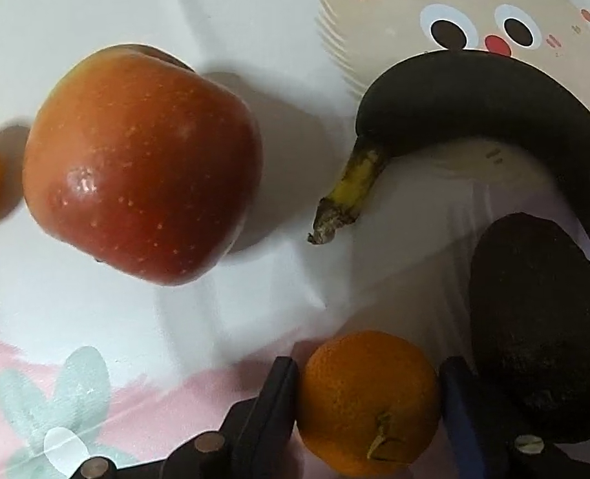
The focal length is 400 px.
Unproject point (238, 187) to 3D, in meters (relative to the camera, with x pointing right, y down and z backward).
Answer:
(-0.014, -0.012, -0.094)

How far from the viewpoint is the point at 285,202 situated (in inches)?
5.41

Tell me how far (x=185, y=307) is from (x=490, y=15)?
0.632 ft

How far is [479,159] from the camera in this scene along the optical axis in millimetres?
146

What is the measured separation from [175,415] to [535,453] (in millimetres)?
112

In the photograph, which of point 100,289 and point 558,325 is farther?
point 100,289

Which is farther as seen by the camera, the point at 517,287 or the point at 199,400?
the point at 199,400

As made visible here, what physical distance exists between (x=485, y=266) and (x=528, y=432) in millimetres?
57

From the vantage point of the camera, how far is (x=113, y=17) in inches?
5.64

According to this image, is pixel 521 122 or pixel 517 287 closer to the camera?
pixel 517 287

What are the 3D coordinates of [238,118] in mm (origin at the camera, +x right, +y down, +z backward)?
(-14, -29, -93)

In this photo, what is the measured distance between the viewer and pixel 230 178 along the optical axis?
9.1cm

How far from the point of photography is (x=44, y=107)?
0.263 ft

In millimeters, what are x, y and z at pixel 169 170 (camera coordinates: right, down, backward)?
(-26, -15, -80)

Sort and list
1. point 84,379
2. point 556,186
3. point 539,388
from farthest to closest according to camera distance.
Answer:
point 556,186, point 84,379, point 539,388

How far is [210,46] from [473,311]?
0.139m

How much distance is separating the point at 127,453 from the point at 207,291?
68mm

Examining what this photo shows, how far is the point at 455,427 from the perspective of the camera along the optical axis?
0.090 m

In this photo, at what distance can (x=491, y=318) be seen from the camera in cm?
10.6

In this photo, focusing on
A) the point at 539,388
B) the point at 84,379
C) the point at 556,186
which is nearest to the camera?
the point at 539,388

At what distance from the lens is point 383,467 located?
9.5 cm

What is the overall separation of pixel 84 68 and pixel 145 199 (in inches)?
1.54

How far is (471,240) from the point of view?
0.141 m
